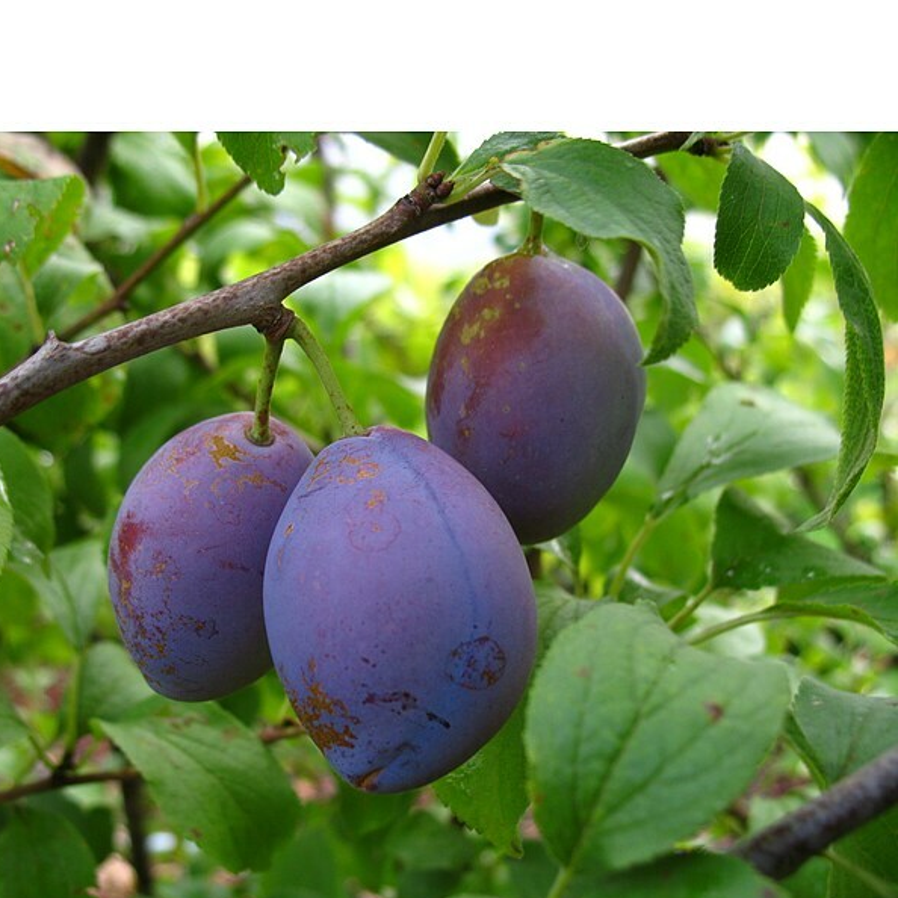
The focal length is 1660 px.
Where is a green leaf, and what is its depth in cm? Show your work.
Pixel: (857, 371)
Edges: (818, 210), (842, 504)
Apparent span = sqrt((842 - 818)^2 + (504 - 210)^2) = 295 px
Real span: about 4.3 cm
Distance = focal length * real span / apparent span = 1660 * 4.3 / 295 = 24.2 cm
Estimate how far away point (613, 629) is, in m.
0.208
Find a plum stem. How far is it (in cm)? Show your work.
Pixel: (325, 377)
Edges: (294, 318), (357, 434)
Apparent span = sqrt((357 - 294)^2 + (434 - 318)^2) = 132 px
Real span: about 2.0 cm
Distance = focal length * real span / apparent span = 1660 * 2.0 / 132 = 25.2 cm
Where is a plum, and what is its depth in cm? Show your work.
Pixel: (398, 611)
Edges: (377, 427), (416, 783)
Apparent span = sqrt((416 - 377)^2 + (783 - 427)^2) = 358 px
Real span: about 4.9 cm
Distance = focal length * real span / apparent span = 1660 * 4.9 / 358 = 22.7 cm
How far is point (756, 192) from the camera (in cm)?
25.3
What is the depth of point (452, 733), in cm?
22.5
